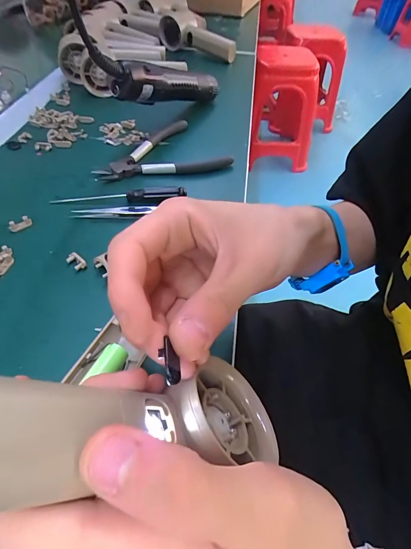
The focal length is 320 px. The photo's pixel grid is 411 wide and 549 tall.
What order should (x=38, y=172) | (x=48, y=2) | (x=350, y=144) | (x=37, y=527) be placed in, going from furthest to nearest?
(x=350, y=144), (x=48, y=2), (x=38, y=172), (x=37, y=527)

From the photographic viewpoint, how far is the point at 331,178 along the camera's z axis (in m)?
2.067

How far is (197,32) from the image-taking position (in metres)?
0.610

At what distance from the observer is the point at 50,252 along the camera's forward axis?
0.284 metres

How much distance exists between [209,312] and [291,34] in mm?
1948

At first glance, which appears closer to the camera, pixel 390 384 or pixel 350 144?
pixel 390 384

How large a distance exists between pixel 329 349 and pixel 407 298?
12.2 cm

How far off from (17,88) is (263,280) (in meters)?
0.521

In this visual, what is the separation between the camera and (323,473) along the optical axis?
301mm

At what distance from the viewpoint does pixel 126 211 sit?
1.016 feet

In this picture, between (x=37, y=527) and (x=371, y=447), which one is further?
(x=371, y=447)

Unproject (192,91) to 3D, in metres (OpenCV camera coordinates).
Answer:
(-0.017, -0.245, 0.429)

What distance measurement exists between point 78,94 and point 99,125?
5.04 inches

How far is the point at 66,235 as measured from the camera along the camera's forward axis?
297 mm

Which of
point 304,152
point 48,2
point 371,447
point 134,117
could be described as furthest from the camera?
point 304,152

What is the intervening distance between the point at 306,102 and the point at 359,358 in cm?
144.1

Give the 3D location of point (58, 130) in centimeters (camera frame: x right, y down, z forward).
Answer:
(-18.4, -18.1, 40.3)

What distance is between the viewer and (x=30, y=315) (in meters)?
0.246

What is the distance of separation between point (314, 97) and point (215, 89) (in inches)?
46.37

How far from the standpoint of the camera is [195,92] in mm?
436

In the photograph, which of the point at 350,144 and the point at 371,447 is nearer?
the point at 371,447

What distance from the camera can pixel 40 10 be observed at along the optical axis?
29.15 inches

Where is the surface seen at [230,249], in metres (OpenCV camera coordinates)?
(0.012, -0.012, 0.158)
